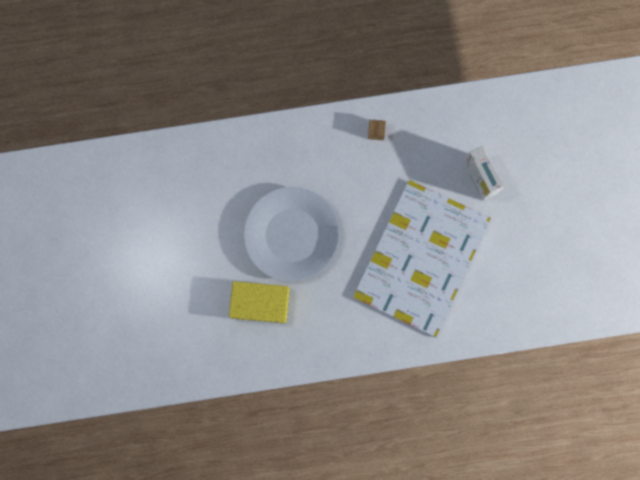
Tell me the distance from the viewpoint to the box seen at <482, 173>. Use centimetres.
135
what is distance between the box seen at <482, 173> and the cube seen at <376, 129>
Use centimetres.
21
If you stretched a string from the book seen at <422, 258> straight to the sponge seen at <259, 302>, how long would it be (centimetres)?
31
